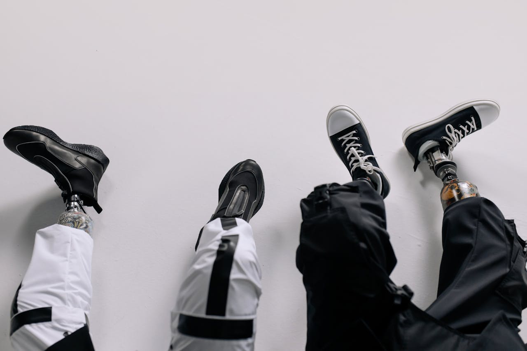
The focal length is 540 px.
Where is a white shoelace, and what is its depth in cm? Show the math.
Location: (357, 154)
Opposite edges: (344, 135), (370, 174)
Apparent span = sqrt((370 - 344)^2 + (174 - 135)^2) = 47 px
Physical span ≈ 13.2 cm
Distance = focal length * physical span / apparent span = 540 * 13.2 / 47 = 151.7 cm
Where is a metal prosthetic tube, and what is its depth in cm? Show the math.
Location: (449, 178)
Opposite edges: (430, 148), (462, 198)
Apparent span = sqrt((462 - 430)^2 + (198 - 148)^2) = 59 px
Physical span ≈ 16.3 cm
Distance = focal length * physical span / apparent span = 540 * 16.3 / 59 = 149.2 cm
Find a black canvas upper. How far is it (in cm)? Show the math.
Location: (439, 131)
Opposite edges: (407, 149), (476, 112)
Apparent span = sqrt((476 - 407)^2 + (149 - 112)^2) = 78 px
Physical span ≈ 22.5 cm
Distance = focal length * physical span / apparent span = 540 * 22.5 / 78 = 155.8 cm
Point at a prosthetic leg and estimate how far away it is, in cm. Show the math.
Location: (59, 247)
Opposite edges: (52, 350), (62, 140)
Apparent span = sqrt((62 - 52)^2 + (350 - 140)^2) = 210 px
Physical span ≈ 50.5 cm
Distance = focal length * physical span / apparent span = 540 * 50.5 / 210 = 129.9 cm
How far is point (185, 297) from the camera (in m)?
1.124
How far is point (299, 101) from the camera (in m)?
1.715
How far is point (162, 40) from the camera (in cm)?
186.1
